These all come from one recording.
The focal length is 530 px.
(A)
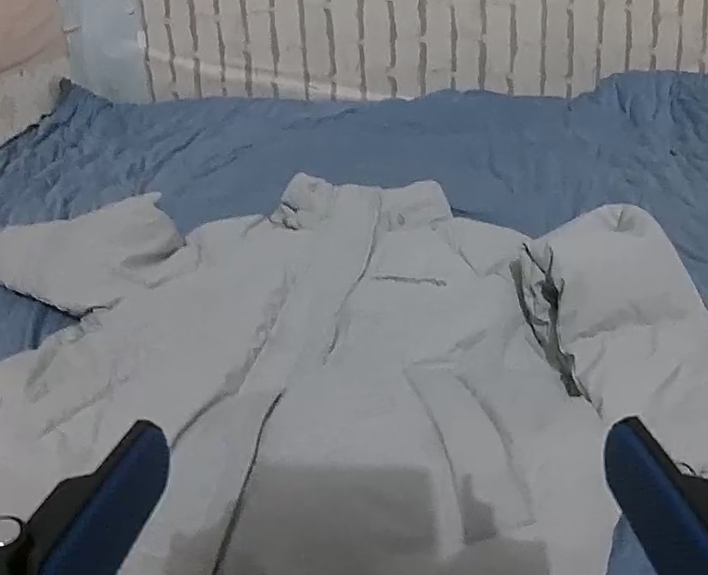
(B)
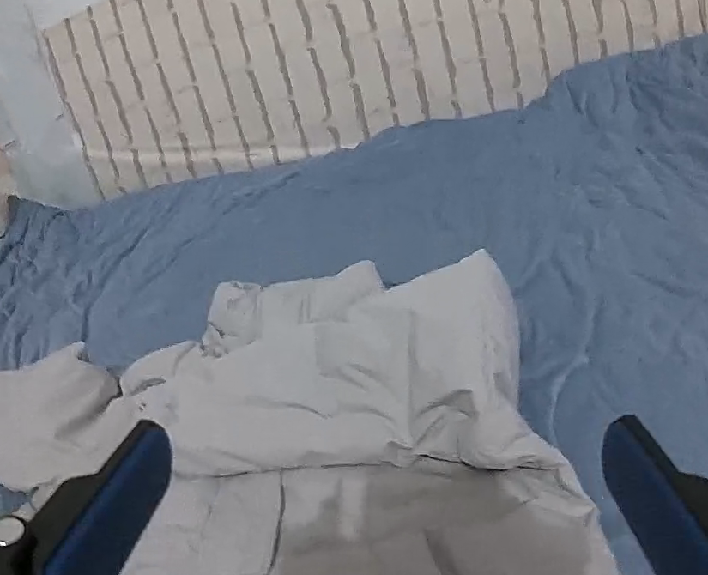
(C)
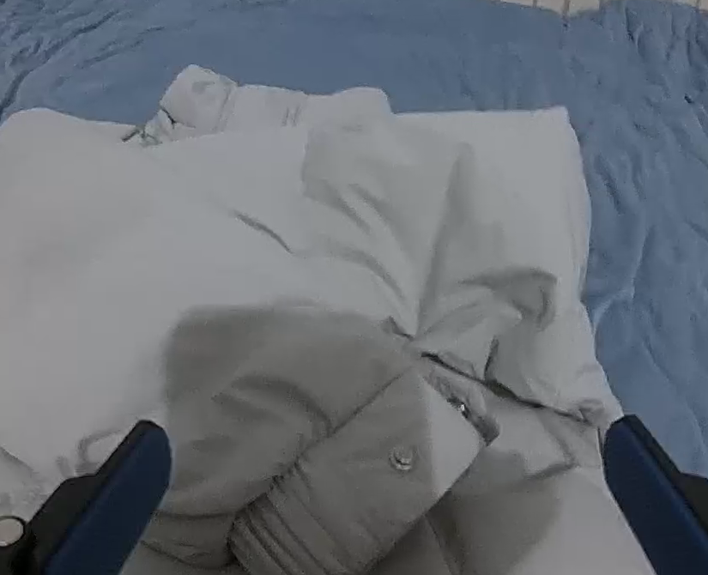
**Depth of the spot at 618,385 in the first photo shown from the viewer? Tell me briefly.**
392 mm from the camera.

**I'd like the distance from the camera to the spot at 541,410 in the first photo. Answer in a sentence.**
The camera is 360 mm from the spot at 541,410 in the first photo.

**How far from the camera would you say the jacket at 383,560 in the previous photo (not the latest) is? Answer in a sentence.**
Its depth is about 324 mm.

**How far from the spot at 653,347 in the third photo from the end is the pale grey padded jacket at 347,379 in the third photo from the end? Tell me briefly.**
Around 269 mm, point to point.

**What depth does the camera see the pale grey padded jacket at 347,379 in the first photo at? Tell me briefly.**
394 mm from the camera.

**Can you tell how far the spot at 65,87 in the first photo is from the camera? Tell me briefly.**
Maybe 1367 mm.

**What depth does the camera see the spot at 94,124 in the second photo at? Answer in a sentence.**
The depth is 1373 mm.

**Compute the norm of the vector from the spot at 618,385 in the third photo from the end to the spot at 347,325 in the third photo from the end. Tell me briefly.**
Around 247 mm.

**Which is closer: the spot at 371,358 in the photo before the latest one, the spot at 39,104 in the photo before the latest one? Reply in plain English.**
The spot at 371,358 in the photo before the latest one.

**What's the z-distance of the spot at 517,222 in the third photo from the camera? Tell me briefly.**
Somewhere near 251 mm.

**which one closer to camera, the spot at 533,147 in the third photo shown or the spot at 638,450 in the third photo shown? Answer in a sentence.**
The spot at 638,450 in the third photo shown is closer.

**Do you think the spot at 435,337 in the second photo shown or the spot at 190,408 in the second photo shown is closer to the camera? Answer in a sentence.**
That's the spot at 435,337 in the second photo shown.

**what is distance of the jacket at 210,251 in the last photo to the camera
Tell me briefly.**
Close to 222 mm.

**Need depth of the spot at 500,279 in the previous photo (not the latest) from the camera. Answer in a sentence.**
The depth is 472 mm.

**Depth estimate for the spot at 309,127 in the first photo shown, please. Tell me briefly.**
Looks like 1175 mm.

